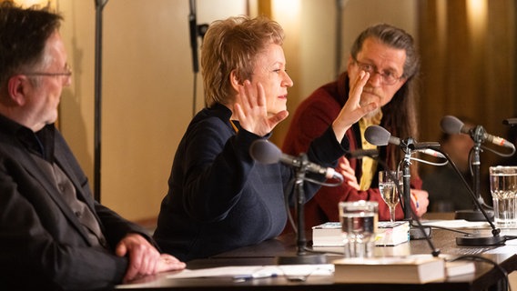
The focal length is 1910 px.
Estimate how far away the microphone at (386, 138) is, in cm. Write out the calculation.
Edge pixels: (364, 132), (439, 146)
Actual size parallel to the image plane ≈ 21.4 cm
Apparent size = √((439 − 364)² + (146 − 132)²) = 76 px
Depth = focal length × actual size ÷ apparent size = 1910 × 21.4 ÷ 76 = 537.8 cm
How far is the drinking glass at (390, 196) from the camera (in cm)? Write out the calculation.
Edge pixels: (392, 172), (392, 221)
Actual size parallel to the image plane ≈ 15.4 cm
Apparent size = 221 − 172 = 49 px
Depth = focal length × actual size ÷ apparent size = 1910 × 15.4 ÷ 49 = 600.3 cm
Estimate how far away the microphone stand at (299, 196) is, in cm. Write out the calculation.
Edge pixels: (300, 156), (303, 264)
Actual size parallel to the image plane ≈ 24.3 cm
Apparent size = √((303 − 300)² + (264 − 156)²) = 108 px
Depth = focal length × actual size ÷ apparent size = 1910 × 24.3 ÷ 108 = 429.8 cm
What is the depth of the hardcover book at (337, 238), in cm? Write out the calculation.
Edge pixels: (312, 235), (409, 233)
Actual size parallel to the image plane ≈ 27.1 cm
Apparent size = √((409 − 312)² + (235 − 233)²) = 97 px
Depth = focal length × actual size ÷ apparent size = 1910 × 27.1 ÷ 97 = 533.6 cm
